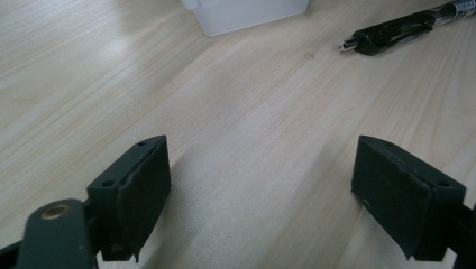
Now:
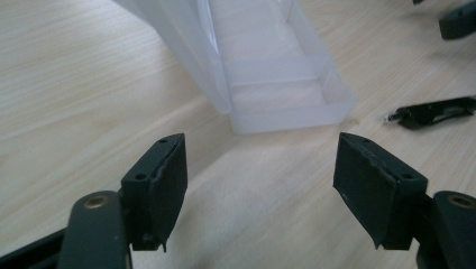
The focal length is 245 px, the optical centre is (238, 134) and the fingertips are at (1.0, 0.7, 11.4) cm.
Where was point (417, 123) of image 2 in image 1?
[374, 46]
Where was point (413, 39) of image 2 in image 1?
out of view
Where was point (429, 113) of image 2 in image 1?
[386, 33]
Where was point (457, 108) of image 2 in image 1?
[415, 23]
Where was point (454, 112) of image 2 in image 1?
[412, 29]
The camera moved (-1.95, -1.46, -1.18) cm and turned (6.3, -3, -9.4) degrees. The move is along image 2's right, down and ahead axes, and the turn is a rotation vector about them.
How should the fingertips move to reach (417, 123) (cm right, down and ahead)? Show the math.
In image 1: (374, 46)
Lens distortion: small
Corrected for the turn = (374, 46) rotated by (-6.3, 3, 9.4) degrees = (398, 97)
Disparity in y = 97 - 123 = -26 px
Pixels from centre = 97 - 134 = -37 px
Depth = (focal length × move down - pixels from centre × move ahead) / disparity = (245 × (-1.46) - (-37) × (-1.18)) / (-26) = (-357.7 - 43.66) / (-26) = -401.36 / (-26) = 15.4 cm
Right of the camera ≈ 11.4 cm
Down from the camera ≈ -0.7 cm
Offset = (right, down, depth) - fingertips = (11.4, -0.7, 15.4) - (1.0, 0.7, 11.4) = (10.4, -1.4, 4.0) cm
If I closed now, would that point be between the fingertips? no
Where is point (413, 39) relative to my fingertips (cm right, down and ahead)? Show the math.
In image 1: out of view, so can't triangulate
Depth by eye ≈ 21.2 cm
Right of the camera ≈ 15.4 cm
Down from the camera ≈ -8.4 cm
Offset = (right, down, depth) - fingertips = (15.4, -8.4, 21.2) - (1.0, 0.7, 11.4) = (14.4, -9.1, 9.8) cm
If I closed now, would that point be between the fingertips? no
